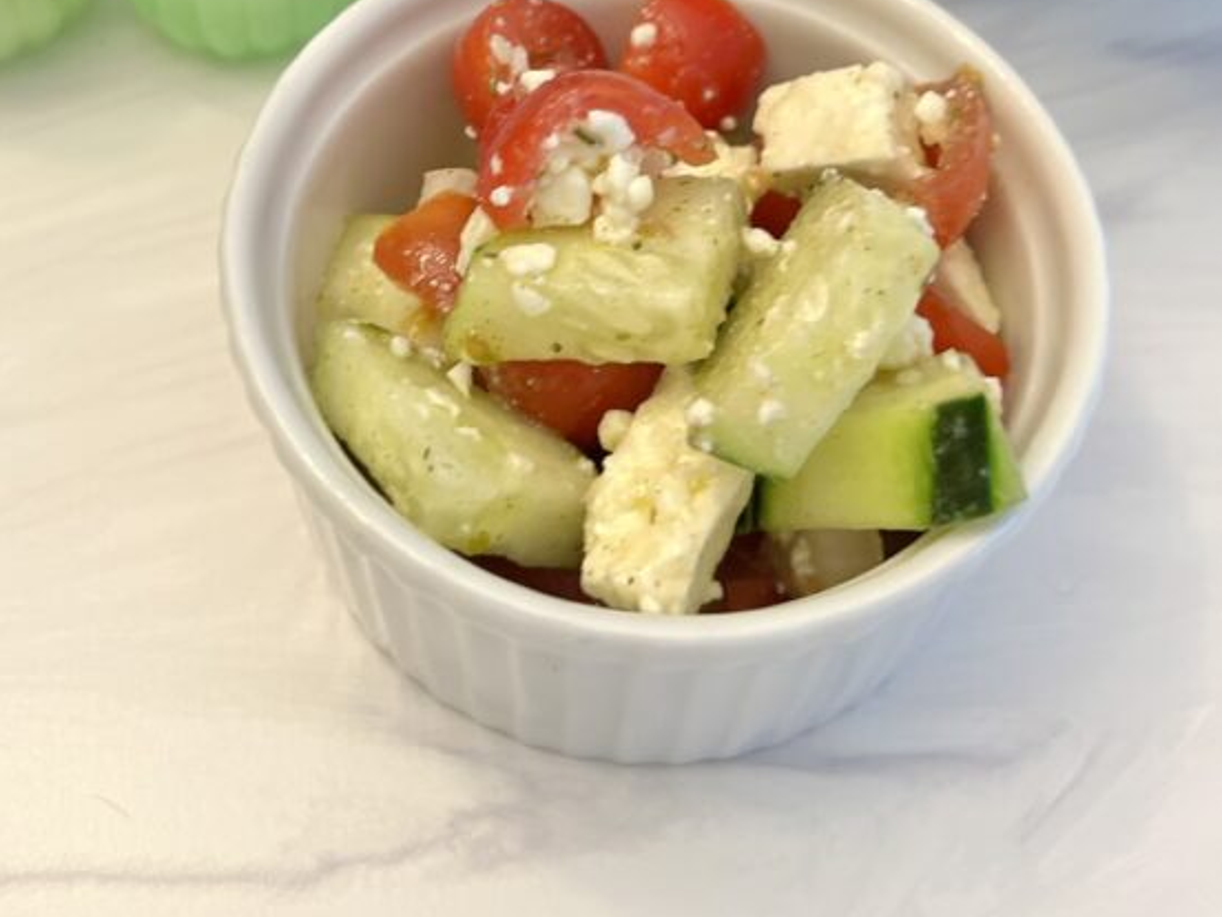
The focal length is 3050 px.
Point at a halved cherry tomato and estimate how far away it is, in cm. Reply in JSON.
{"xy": [558, 118], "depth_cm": 32.1}
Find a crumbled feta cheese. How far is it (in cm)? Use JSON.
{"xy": [660, 512], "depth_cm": 30.5}
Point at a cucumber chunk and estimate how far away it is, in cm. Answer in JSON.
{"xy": [813, 326], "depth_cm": 30.4}
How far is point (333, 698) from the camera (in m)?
0.34
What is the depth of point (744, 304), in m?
0.31
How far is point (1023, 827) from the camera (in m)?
0.33
